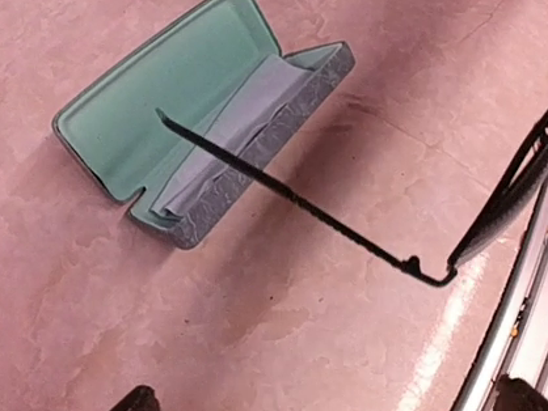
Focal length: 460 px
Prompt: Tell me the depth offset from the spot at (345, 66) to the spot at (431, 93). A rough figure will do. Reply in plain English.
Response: In this image, the spot at (431, 93) is behind the spot at (345, 66) by roughly 6 cm.

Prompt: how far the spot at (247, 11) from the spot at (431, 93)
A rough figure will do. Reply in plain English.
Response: The segment joining the spot at (247, 11) and the spot at (431, 93) has a length of 15 cm.

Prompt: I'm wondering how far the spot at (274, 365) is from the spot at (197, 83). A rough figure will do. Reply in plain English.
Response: Measured point to point, the spot at (197, 83) and the spot at (274, 365) are 18 cm apart.

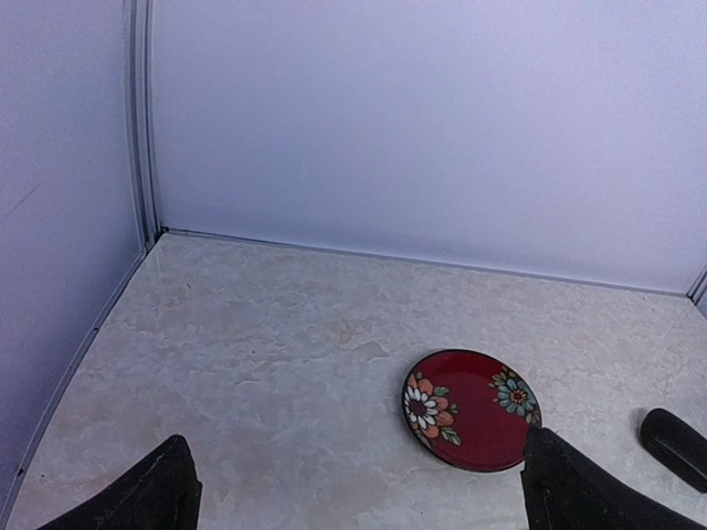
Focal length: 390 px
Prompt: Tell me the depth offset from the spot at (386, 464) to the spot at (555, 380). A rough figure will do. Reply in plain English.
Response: In this image, the spot at (555, 380) is behind the spot at (386, 464) by roughly 11 cm.

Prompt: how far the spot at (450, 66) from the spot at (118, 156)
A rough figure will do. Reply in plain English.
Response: The segment joining the spot at (450, 66) and the spot at (118, 156) has a length of 47 cm.

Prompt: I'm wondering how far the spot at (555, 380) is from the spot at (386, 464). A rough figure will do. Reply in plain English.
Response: Measured point to point, the spot at (386, 464) and the spot at (555, 380) are 26 cm apart.

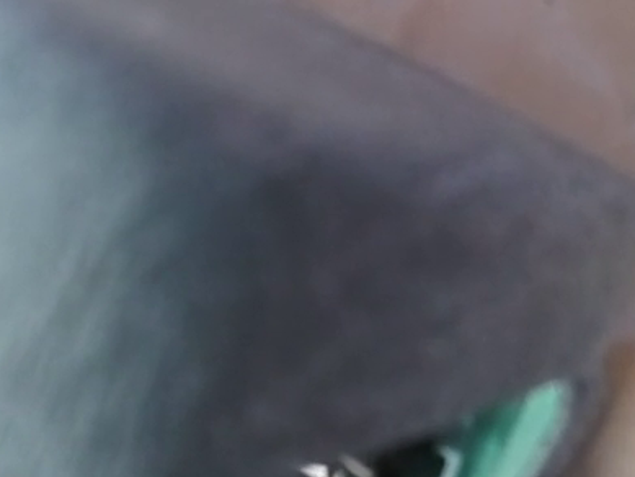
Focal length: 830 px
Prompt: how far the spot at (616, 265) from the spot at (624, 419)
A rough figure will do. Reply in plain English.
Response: The segment joining the spot at (616, 265) and the spot at (624, 419) has a length of 2 cm.

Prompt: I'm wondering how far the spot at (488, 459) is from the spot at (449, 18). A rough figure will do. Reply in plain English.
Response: Measured point to point, the spot at (449, 18) and the spot at (488, 459) are 6 cm apart.

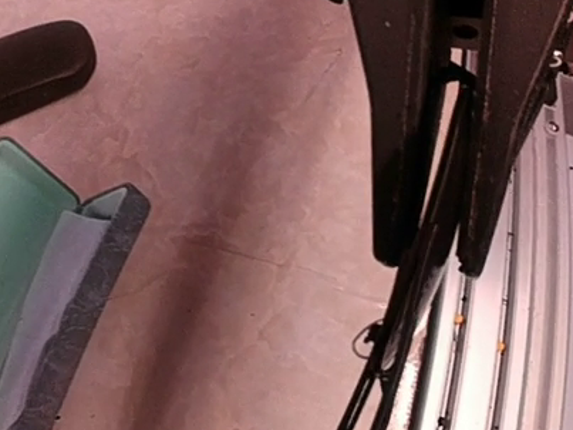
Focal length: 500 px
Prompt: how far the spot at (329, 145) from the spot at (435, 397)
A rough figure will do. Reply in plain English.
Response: The segment joining the spot at (329, 145) and the spot at (435, 397) has a length of 17 cm.

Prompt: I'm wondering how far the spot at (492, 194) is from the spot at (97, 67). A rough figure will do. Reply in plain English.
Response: Measured point to point, the spot at (97, 67) and the spot at (492, 194) are 33 cm apart.

